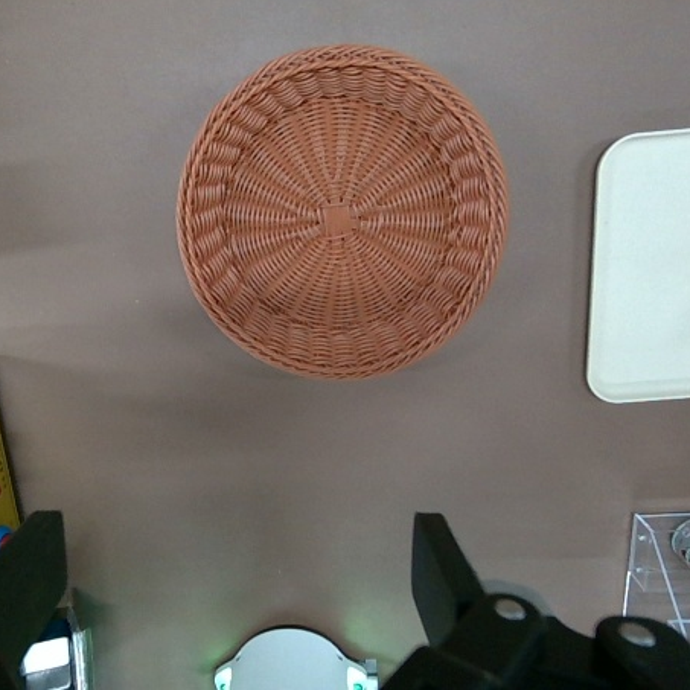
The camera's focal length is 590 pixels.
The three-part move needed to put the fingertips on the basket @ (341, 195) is 0.066 meters right, 0.114 meters up and 0.417 meters forward.
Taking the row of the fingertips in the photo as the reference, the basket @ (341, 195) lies above it.
